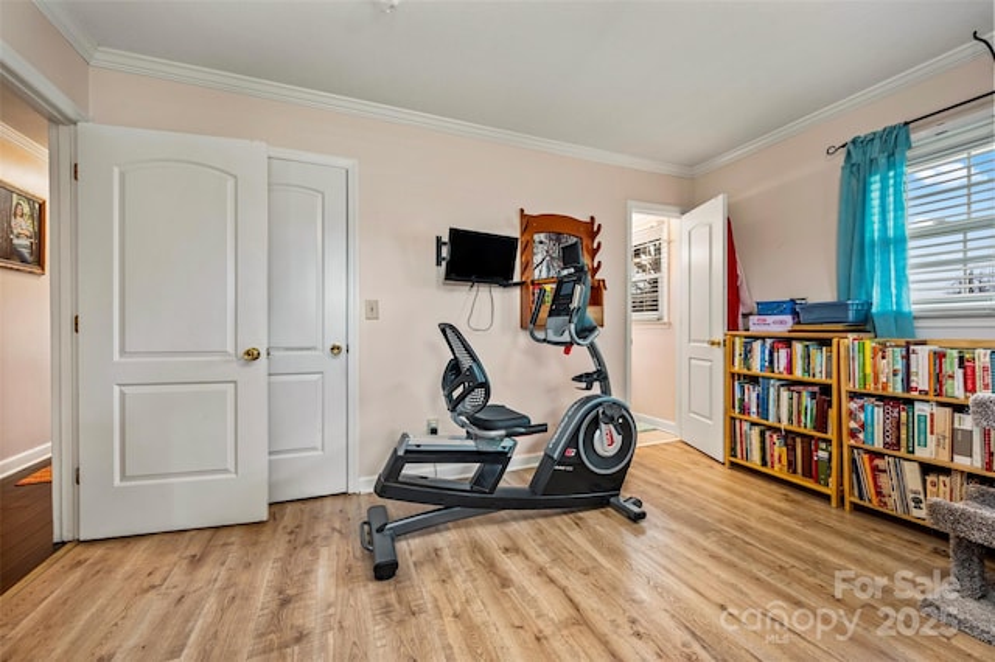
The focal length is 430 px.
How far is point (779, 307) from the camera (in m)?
2.961
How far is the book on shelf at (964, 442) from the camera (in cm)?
201.2
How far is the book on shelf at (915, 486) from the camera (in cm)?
217.2
